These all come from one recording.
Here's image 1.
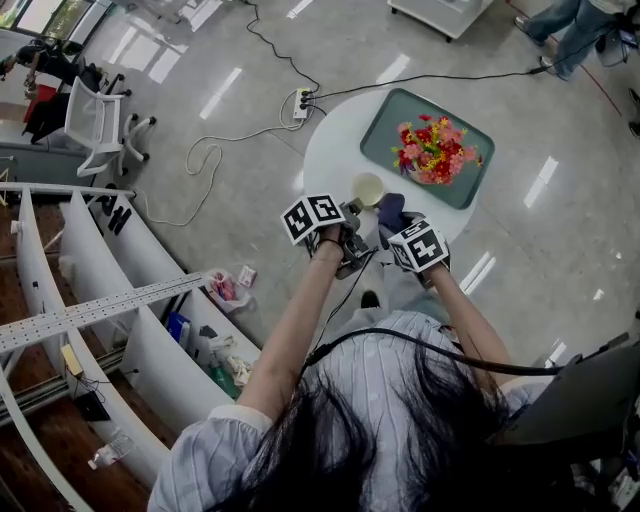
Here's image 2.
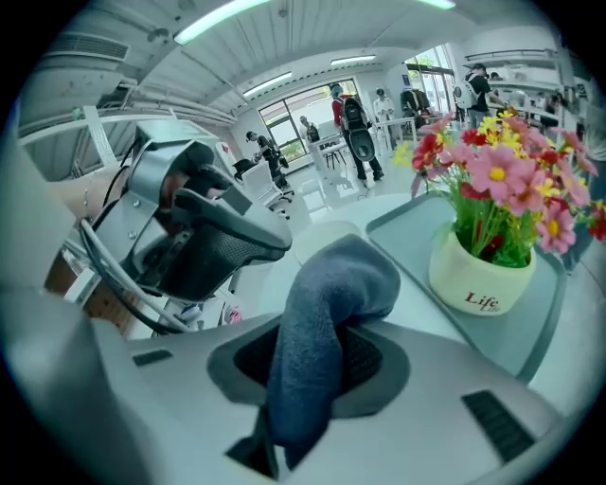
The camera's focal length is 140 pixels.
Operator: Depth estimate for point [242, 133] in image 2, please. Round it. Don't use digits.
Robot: One hundred thirty-three inches.
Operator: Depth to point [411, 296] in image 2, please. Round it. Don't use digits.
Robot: Six inches.
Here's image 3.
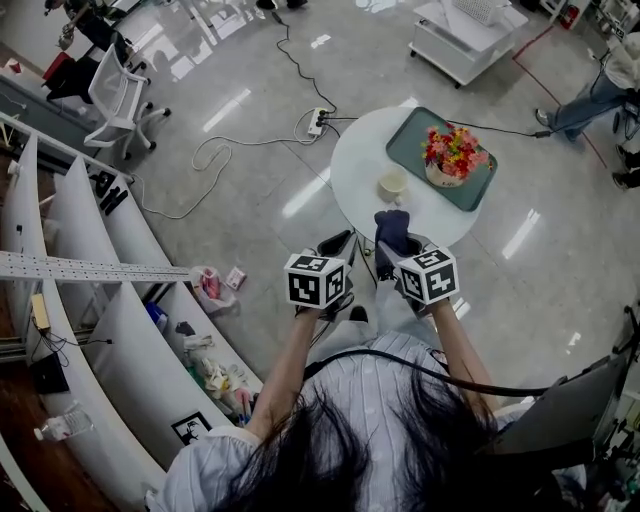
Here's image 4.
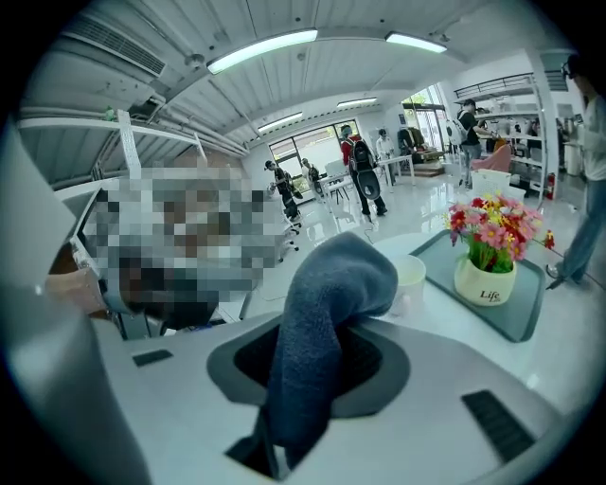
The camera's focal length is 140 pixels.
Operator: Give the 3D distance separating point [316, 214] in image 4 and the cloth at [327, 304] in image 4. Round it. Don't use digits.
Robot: One hundred twenty-nine inches.
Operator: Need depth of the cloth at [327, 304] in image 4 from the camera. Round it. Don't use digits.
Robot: Three inches.
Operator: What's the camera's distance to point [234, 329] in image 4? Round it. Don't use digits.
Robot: Three inches.
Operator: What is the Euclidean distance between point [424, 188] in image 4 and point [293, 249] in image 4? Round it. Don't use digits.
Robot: One hundred thirteen inches.
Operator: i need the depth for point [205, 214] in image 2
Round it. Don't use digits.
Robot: Four inches.
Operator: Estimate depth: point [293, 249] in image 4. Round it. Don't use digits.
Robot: Eighty-eight inches.
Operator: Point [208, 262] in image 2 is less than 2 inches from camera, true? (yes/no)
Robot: No.
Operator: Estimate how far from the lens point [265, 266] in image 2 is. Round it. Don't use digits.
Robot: Fifty-eight inches.
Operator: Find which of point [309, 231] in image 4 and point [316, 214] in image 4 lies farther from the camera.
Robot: Point [316, 214] in image 4.
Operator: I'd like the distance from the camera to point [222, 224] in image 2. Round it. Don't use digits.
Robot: Four inches.
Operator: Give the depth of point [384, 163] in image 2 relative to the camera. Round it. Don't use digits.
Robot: Eighty-eight inches.
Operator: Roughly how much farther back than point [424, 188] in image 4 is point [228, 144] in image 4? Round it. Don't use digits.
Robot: Twenty-three inches.
